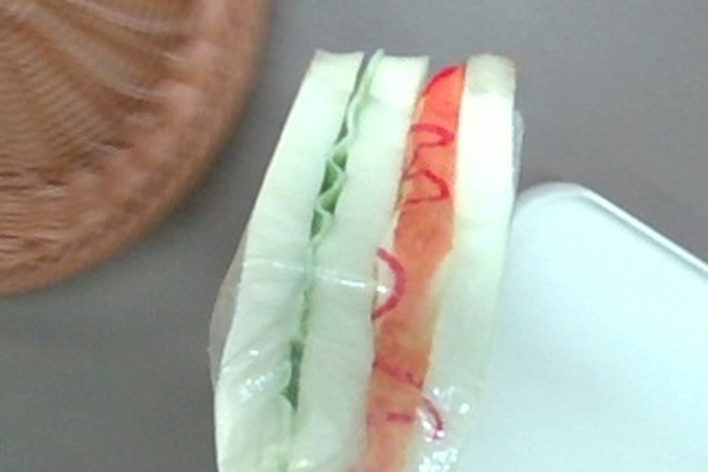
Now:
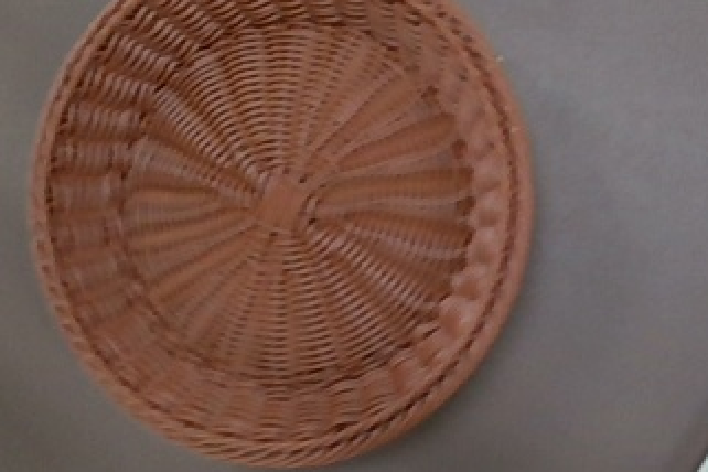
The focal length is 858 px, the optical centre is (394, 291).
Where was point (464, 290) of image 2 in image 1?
[187, 74]
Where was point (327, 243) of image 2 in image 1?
[11, 9]
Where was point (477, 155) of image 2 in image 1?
out of view
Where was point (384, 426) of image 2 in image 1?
[90, 242]
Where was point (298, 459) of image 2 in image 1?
out of view
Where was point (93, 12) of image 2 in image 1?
out of view
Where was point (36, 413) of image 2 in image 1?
out of view
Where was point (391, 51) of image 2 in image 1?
out of view
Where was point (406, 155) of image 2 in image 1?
out of view
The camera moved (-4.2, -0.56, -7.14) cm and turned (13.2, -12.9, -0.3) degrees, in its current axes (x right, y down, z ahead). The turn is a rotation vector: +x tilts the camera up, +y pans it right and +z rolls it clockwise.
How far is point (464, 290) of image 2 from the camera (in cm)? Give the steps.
In image 1: (187, 74)
Lens distortion: small
Without the rotation = (187, 74) rotated by (-13.2, 12.9, 0.3) degrees = (389, 279)
Disparity in x = 389 − 464 = -75 px
Pixels from centre = 389 − 394 = -5 px
Depth = (focal length × move right − pixels from centre × move ahead) ÷ disparity = (858 × (-4.2) − (-5) × (-7.14)) ÷ (-75) = (-3603.6 − 35.7) ÷ (-75) = -3639.3 ÷ (-75) = 48.5 cm
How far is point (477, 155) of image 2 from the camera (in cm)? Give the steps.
In image 1: out of view, so can't triangulate
Depth by eye ≈ 47.8 cm
